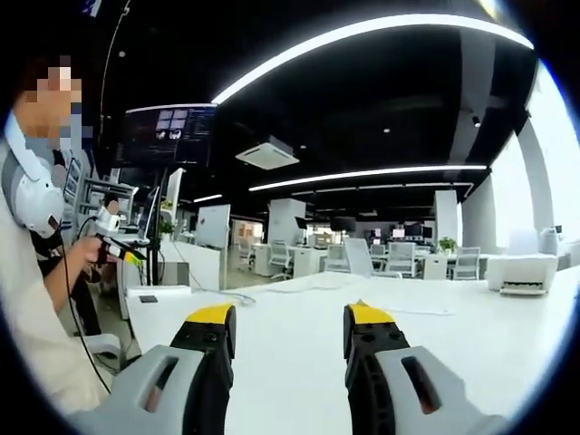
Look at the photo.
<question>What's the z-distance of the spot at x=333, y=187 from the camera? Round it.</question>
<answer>485 cm</answer>
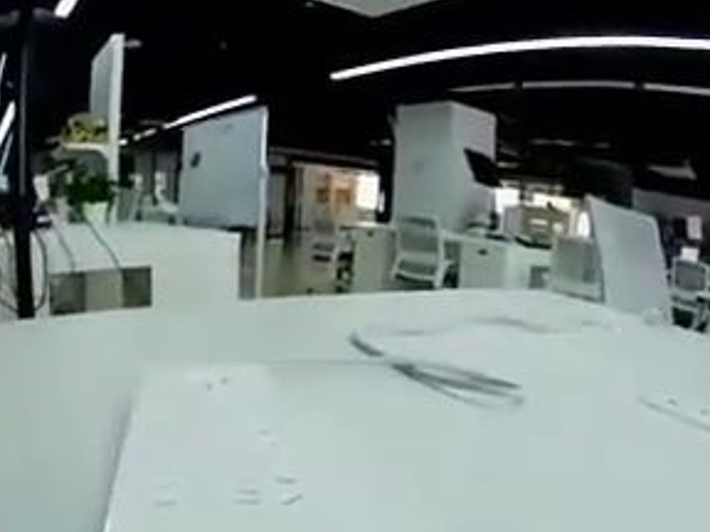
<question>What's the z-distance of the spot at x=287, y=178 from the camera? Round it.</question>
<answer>554 cm</answer>
